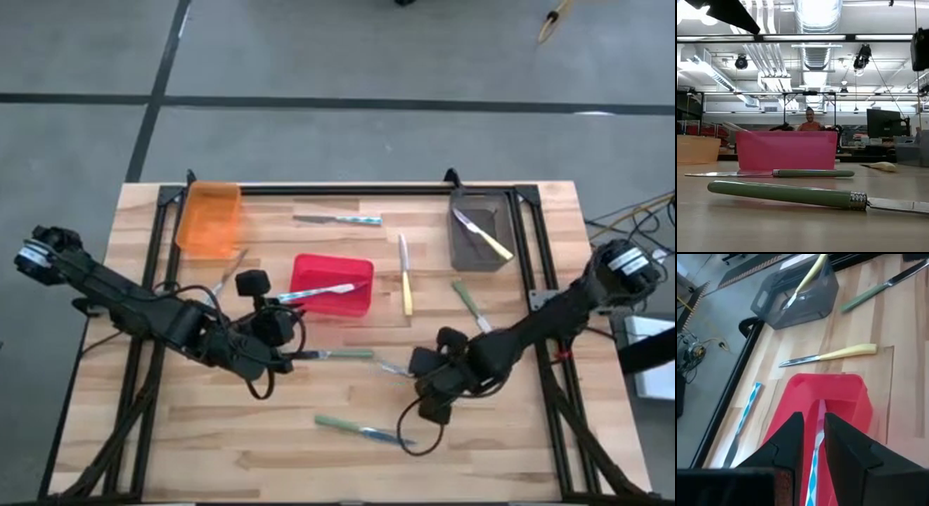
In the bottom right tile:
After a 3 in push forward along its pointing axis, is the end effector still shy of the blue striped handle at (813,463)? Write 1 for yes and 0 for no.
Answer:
1
